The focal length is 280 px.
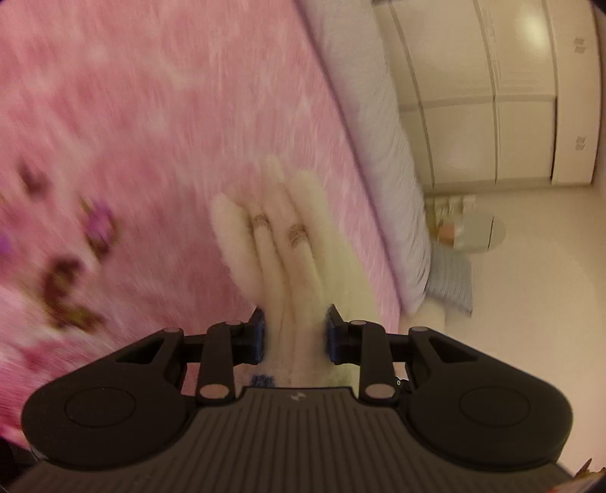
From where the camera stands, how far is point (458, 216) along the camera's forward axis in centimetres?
209.3

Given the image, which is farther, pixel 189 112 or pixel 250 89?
pixel 250 89

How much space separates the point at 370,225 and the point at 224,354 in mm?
974

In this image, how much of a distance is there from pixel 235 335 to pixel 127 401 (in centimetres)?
5.3

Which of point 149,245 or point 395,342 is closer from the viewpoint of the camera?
point 395,342

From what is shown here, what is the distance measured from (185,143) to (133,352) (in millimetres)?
257

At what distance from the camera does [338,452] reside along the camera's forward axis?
0.04m

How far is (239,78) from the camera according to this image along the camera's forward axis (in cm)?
36.9

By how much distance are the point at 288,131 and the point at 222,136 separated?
19.5 cm

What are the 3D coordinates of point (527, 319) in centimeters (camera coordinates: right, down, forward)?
(147.9, 51.0, 130.0)

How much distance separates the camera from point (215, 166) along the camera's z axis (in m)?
0.32

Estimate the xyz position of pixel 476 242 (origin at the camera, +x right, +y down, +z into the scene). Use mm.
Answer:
(1400, 17, 1874)

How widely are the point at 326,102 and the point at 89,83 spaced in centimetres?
62.6

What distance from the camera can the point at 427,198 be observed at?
2.37 metres

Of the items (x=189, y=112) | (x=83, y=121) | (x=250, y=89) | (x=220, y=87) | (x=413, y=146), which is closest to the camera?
(x=83, y=121)

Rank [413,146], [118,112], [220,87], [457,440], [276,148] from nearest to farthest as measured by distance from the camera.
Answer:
[457,440]
[118,112]
[220,87]
[276,148]
[413,146]

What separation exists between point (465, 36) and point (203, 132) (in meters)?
2.12

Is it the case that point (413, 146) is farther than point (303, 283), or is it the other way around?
point (413, 146)

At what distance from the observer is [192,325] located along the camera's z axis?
26.8 centimetres

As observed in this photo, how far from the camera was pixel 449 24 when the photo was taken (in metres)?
1.31

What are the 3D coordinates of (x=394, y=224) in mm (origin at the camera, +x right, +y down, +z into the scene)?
(392, -63, 1080)

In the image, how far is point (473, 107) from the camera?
1726mm

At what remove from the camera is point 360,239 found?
2.890 ft
